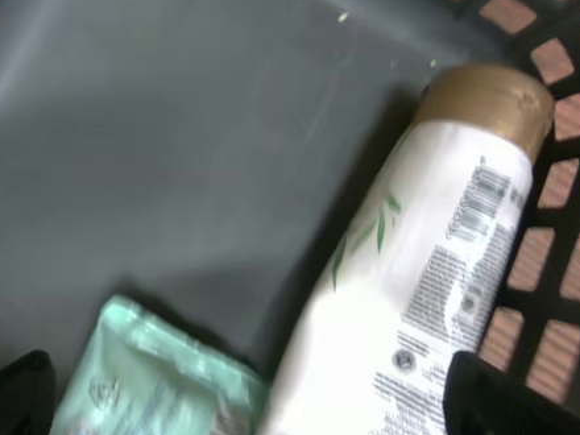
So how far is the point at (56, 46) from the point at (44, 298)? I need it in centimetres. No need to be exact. 11
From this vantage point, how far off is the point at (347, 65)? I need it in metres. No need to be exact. 0.20
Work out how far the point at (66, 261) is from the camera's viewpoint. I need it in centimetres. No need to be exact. 17
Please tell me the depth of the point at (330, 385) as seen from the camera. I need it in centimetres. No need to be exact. 14
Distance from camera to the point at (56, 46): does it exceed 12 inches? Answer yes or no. no
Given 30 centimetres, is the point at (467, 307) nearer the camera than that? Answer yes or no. yes
